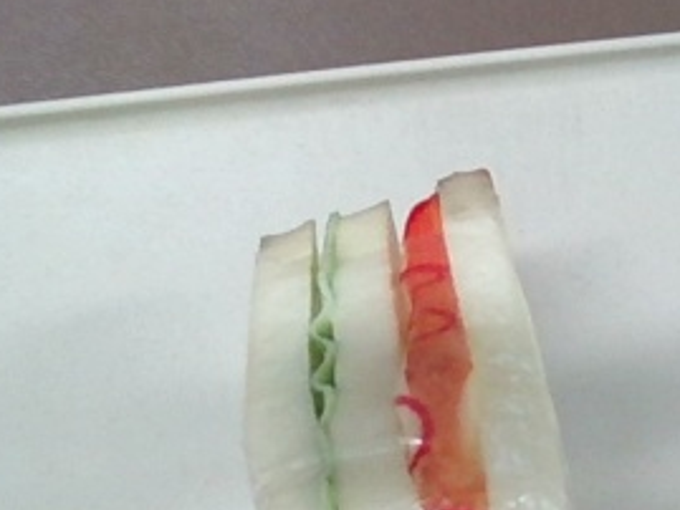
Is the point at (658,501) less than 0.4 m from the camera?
yes
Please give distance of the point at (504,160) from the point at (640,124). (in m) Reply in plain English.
Between the point at (504,160) and the point at (640,124), the distance is 0.044 m.
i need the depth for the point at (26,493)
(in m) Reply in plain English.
The camera's distance to the point at (26,493) comes out to 0.307 m.
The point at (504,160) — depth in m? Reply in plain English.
The camera's distance to the point at (504,160) comes out to 0.300 m.
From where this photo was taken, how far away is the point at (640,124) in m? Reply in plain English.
The camera's distance to the point at (640,124) comes out to 0.299 m.
